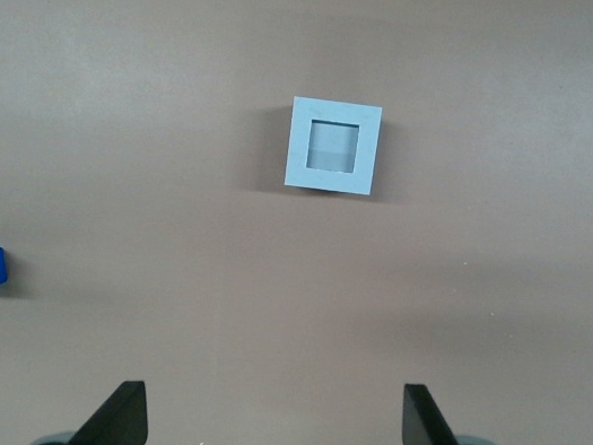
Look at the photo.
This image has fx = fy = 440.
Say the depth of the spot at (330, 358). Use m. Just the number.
0.569
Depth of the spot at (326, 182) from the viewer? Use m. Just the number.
0.459
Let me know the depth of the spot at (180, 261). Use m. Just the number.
0.550
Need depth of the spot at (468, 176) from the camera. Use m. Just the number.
0.529
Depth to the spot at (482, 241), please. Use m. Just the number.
0.542
